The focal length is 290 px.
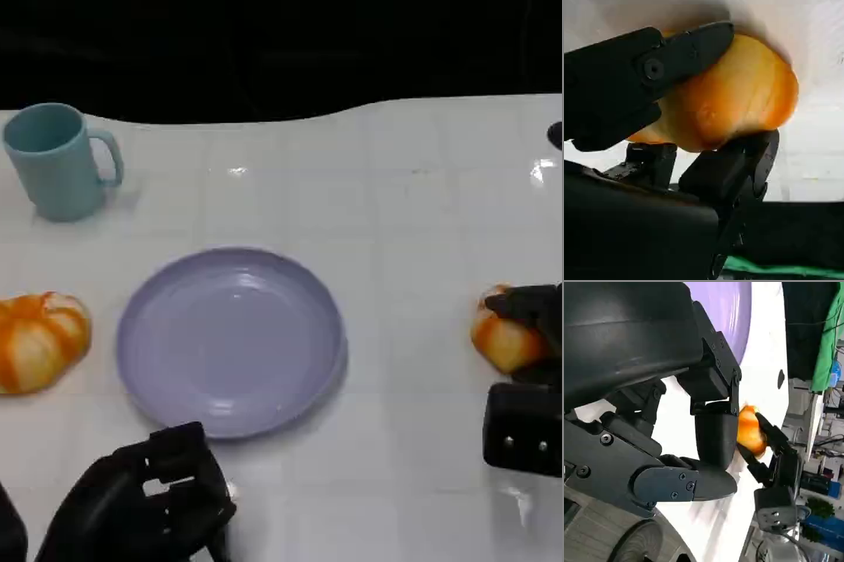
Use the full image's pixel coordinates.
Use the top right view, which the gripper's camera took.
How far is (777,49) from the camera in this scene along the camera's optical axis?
148 millimetres

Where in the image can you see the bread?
[733, 98]

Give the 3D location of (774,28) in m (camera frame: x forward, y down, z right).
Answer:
(0.135, -0.053, 0.033)

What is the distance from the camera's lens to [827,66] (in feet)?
0.511

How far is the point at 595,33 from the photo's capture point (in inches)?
6.08

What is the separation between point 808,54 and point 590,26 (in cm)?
11.3

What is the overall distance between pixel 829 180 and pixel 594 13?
305 mm

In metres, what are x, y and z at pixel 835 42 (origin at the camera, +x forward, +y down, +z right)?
(0.139, -0.048, 0.065)

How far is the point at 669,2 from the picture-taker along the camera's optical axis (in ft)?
0.427

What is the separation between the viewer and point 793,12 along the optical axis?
0.126 meters

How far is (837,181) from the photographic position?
1.129ft

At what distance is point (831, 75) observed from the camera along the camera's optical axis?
0.532 feet

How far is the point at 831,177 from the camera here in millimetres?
330
